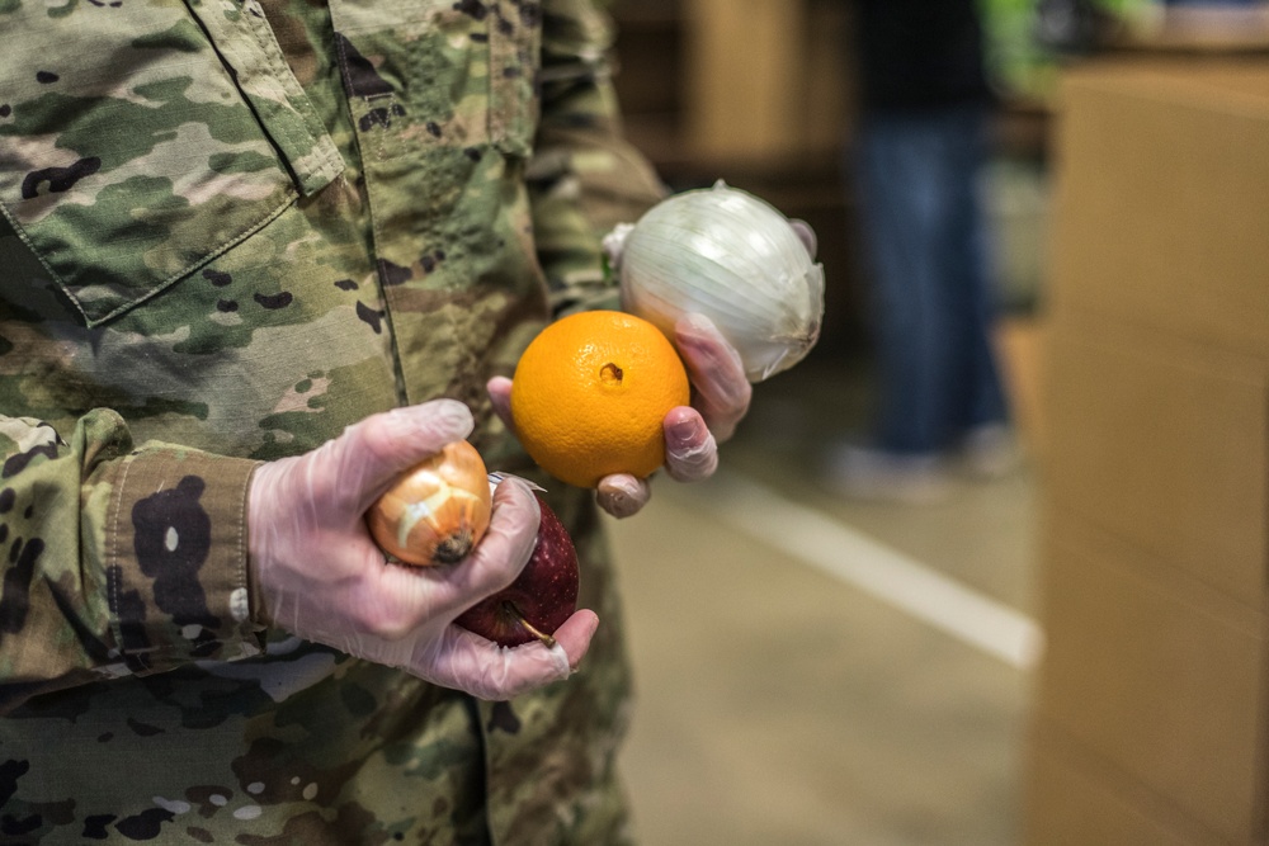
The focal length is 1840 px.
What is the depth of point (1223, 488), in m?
1.138
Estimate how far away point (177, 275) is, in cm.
76.9
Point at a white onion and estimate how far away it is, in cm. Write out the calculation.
Position in the image: (723, 273)
Edge pixels: (622, 225), (820, 321)
Size in the image = √((820 - 622)² + (321 - 225)²) = 220 px
Real size ≈ 10.0 cm
Depth = focal length × real size / size in the image = 1840 × 10.0 / 220 = 83.6 cm
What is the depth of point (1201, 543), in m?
1.165
